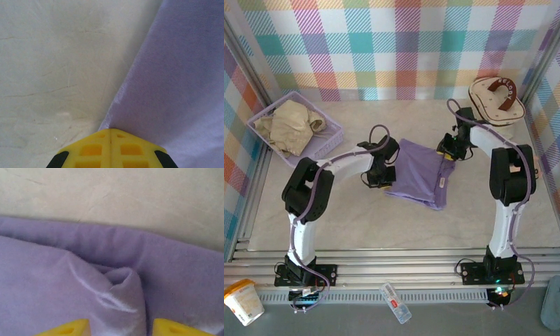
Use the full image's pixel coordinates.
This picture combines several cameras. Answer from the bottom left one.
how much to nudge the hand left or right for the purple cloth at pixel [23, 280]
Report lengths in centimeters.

Estimate: 6.1 cm to the left.

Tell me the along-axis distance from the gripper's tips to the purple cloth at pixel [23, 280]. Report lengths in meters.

I'd say 0.048 m.

